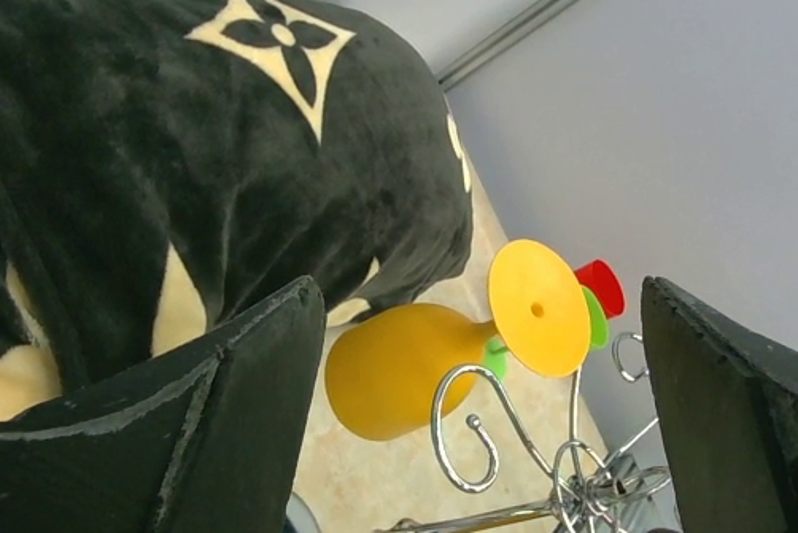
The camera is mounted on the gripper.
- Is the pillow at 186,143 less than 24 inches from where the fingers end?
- Yes
